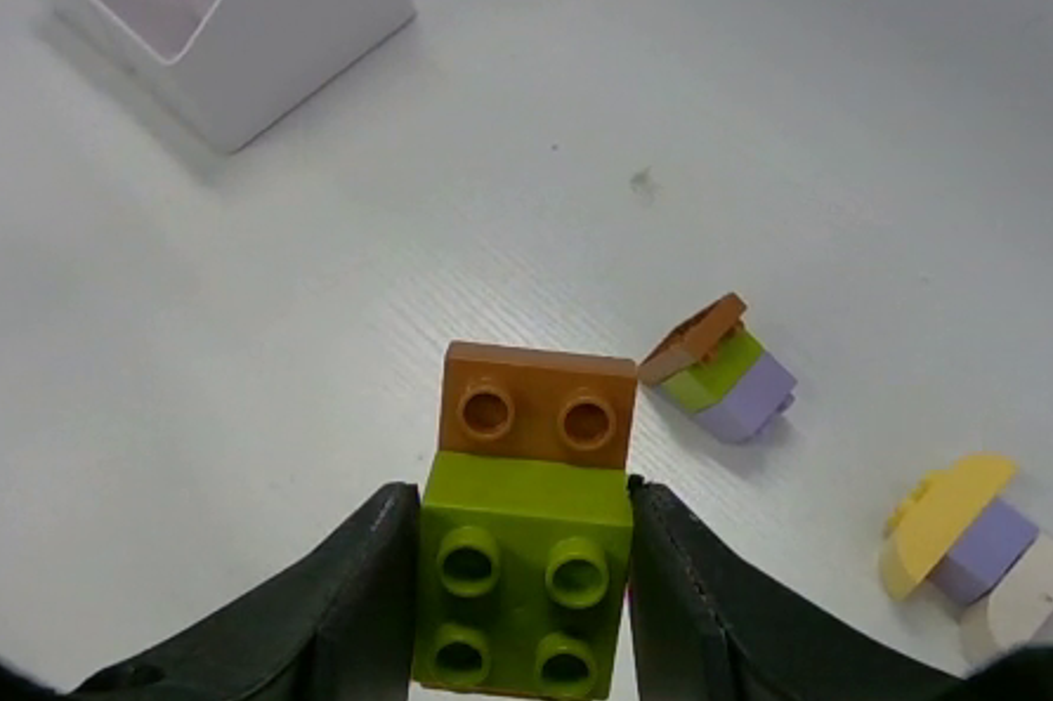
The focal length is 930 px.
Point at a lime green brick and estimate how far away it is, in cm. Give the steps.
Pixel: (525, 612)
Edges: (509, 692), (533, 460)
Size in the image = √((533 - 509)² + (692 - 460)²) = 233 px
Real size ≈ 3.5 cm
Distance = focal length · real size / size in the image = 930 · 3.5 / 233 = 14.0 cm
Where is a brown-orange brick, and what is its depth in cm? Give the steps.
Pixel: (534, 400)
Edges: (443, 395), (631, 415)
Size in the image = √((631 - 443)² + (415 - 395)²) = 189 px
Real size ≈ 3.0 cm
Distance = focal length · real size / size in the image = 930 · 3.0 / 189 = 14.8 cm
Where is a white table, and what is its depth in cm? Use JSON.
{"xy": [128, 352], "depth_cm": 45.3}
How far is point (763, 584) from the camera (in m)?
0.10
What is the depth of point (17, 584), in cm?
40.6
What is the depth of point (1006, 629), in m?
0.33
